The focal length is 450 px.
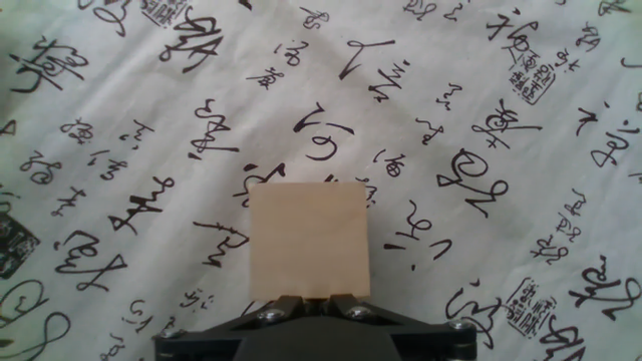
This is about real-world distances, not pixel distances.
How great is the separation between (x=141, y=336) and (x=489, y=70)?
10.91 inches

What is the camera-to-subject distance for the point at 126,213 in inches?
10.86

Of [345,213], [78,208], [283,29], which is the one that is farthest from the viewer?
[283,29]

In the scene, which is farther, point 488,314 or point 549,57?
point 549,57

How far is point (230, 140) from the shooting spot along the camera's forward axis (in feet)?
0.939

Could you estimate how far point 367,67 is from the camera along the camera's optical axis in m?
0.299

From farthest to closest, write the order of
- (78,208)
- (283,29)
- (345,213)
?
(283,29) > (78,208) > (345,213)

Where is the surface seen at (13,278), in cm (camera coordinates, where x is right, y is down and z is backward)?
(-18.2, 6.0, -26.7)

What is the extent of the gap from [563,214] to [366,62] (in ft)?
0.536

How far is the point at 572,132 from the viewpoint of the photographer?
30.7 cm

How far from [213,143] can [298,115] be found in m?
0.057

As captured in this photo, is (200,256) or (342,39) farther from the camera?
(342,39)

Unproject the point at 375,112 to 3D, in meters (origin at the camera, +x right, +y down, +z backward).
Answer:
(0.034, -0.042, -0.297)

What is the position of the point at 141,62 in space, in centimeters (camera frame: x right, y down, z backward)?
(-11.5, -7.2, -28.8)

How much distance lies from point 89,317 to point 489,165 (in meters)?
0.264

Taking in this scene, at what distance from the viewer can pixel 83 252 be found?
0.271 metres

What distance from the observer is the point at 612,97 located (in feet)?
1.025

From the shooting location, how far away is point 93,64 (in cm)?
28.5

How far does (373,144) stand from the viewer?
0.966ft

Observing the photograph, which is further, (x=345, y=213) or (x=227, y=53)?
(x=227, y=53)

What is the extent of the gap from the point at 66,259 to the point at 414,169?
0.220 m

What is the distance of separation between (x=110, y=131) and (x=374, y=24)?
182 millimetres

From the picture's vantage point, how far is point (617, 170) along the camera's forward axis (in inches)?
12.08
